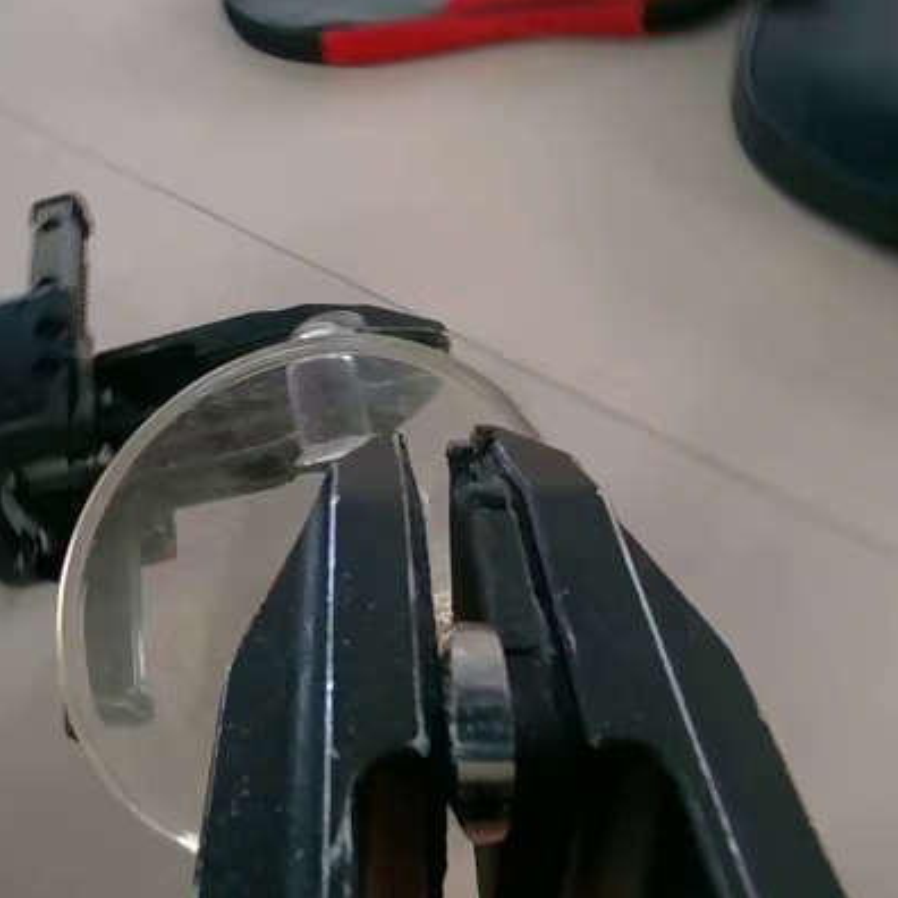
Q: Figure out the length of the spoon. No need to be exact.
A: It measures roughly 15mm.
